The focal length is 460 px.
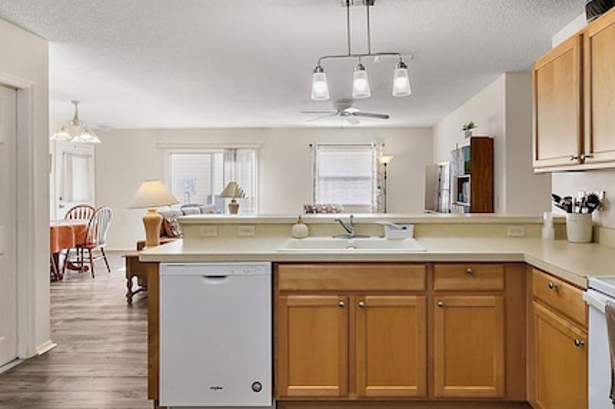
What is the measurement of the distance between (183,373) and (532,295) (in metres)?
1.86

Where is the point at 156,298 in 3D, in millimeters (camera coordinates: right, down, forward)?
(-793, 492, 2564)

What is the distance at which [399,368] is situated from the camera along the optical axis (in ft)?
7.97

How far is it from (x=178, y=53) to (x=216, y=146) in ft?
16.6

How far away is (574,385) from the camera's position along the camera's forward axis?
6.14ft

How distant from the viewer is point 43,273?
3.64 metres

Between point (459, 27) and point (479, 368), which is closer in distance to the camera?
point (479, 368)

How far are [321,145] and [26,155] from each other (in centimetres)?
582

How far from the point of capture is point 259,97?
5757 millimetres

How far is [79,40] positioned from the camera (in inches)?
141

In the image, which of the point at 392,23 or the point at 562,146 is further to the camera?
the point at 392,23

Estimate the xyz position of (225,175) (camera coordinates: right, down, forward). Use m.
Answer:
(-1.55, -0.58, 8.94)

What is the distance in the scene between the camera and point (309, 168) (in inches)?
348

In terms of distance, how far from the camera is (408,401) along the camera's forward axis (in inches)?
97.9

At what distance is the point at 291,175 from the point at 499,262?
264 inches

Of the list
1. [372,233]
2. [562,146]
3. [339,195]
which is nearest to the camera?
[562,146]

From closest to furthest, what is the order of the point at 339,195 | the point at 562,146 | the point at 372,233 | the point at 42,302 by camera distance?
the point at 562,146
the point at 372,233
the point at 42,302
the point at 339,195

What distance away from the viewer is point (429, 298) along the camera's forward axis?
2.39m

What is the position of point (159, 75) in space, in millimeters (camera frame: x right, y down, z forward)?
(-1458, -1298, 4632)

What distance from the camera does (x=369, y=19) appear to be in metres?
2.98

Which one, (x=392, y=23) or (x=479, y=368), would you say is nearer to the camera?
(x=479, y=368)

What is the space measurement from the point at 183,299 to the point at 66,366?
146 centimetres

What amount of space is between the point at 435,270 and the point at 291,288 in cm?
77
